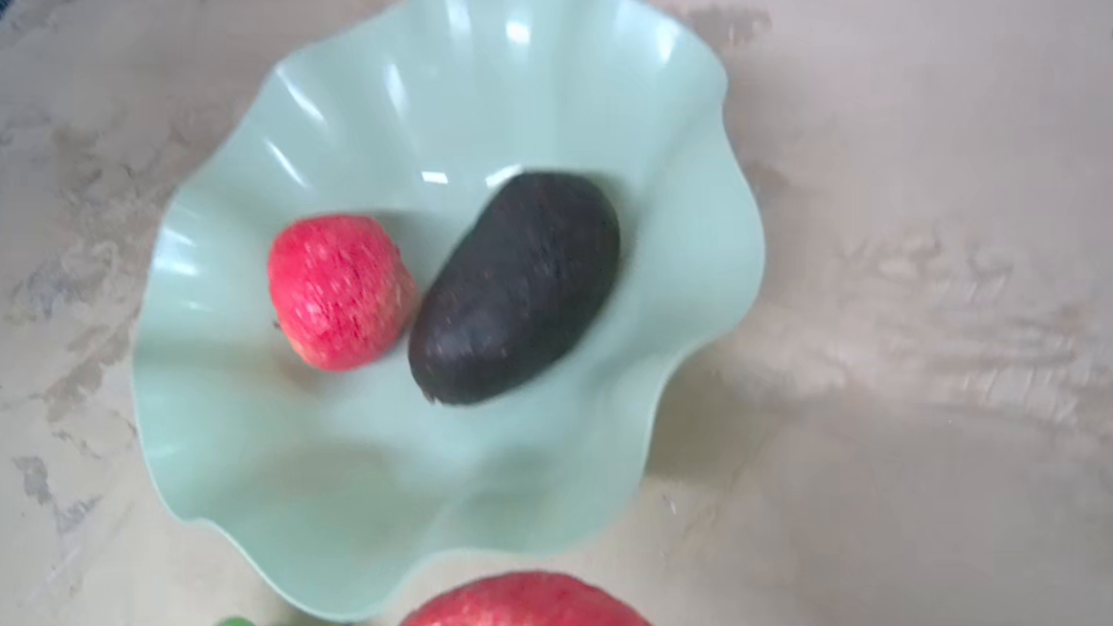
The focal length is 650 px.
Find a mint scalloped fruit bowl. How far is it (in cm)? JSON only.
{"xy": [505, 76], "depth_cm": 26.9}
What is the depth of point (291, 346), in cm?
27.7
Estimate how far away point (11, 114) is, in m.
0.486
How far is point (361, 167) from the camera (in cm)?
28.9
